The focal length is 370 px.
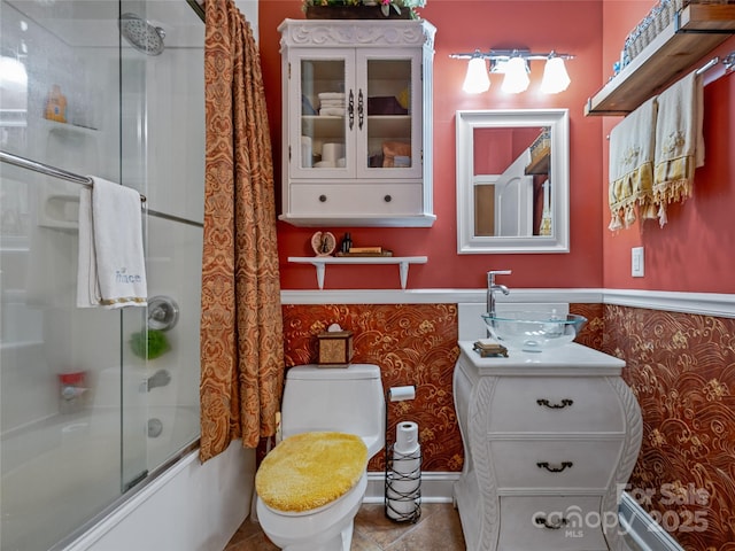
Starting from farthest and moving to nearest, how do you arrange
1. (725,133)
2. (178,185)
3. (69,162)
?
1. (178,185)
2. (69,162)
3. (725,133)

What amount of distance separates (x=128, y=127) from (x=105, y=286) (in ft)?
2.76

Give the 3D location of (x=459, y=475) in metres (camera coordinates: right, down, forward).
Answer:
(0.46, 1.01, 1.85)

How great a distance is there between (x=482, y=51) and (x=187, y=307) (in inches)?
75.5

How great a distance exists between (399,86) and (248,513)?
6.99ft

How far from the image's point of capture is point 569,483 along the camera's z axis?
130 cm

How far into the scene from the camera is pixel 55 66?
133cm

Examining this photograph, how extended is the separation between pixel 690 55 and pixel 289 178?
153 cm

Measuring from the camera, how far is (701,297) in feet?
4.06

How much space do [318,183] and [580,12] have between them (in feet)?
5.33

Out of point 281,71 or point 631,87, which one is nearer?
point 631,87

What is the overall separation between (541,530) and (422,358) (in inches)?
32.4

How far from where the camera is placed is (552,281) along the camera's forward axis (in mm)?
1900

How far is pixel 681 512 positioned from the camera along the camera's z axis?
132 cm

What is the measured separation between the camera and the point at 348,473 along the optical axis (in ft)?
4.12

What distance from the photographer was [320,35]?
1.64 metres

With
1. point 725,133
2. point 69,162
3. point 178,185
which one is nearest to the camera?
point 725,133

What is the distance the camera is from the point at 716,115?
1188mm

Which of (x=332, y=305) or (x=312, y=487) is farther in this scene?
(x=332, y=305)

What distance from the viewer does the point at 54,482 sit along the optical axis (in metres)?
1.27

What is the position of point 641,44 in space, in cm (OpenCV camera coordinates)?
(98, -83, 131)

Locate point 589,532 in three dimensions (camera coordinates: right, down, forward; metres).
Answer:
(0.79, 0.91, 1.31)

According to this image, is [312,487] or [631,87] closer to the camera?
[312,487]
